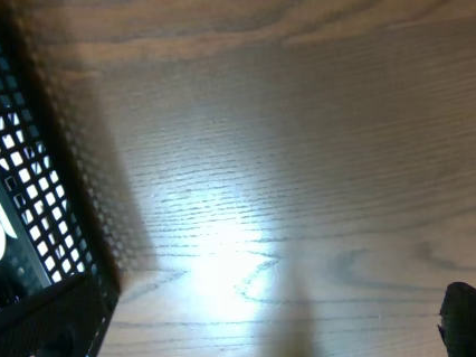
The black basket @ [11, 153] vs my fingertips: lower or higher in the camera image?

The black basket @ [11, 153] is higher in the camera image.

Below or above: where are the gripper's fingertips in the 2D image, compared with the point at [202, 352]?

In the 2D image, the gripper's fingertips are above the point at [202, 352].

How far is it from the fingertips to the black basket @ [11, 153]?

The black basket @ [11, 153] is 223 millimetres away.

